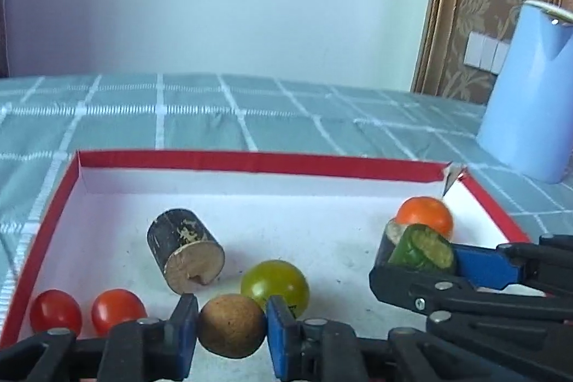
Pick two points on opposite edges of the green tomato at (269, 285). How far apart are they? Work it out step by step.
Physical span: about 3.4 cm
Edges: (241, 280), (309, 292)
Apparent span = sqrt((309 - 241)^2 + (292 - 280)^2) = 69 px
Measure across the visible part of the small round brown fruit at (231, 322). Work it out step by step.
Physical span: about 2.2 cm
Edges: (231, 294), (231, 358)
Apparent span = 358 - 294 = 64 px
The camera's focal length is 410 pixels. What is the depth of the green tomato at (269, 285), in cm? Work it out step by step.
Distance from the camera = focal length * physical span / apparent span = 410 * 3.4 / 69 = 20.2 cm
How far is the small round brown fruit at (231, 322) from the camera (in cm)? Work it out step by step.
Distance from the camera = focal length * physical span / apparent span = 410 * 2.2 / 64 = 14.1 cm
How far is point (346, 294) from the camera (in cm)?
22.9
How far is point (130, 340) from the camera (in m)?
0.09
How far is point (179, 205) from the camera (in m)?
0.29
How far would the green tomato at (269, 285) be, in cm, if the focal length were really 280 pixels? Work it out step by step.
Distance from the camera = focal length * physical span / apparent span = 280 * 3.4 / 69 = 13.8 cm
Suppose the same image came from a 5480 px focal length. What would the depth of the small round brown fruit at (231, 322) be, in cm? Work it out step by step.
Distance from the camera = focal length * physical span / apparent span = 5480 * 2.2 / 64 = 188.4 cm
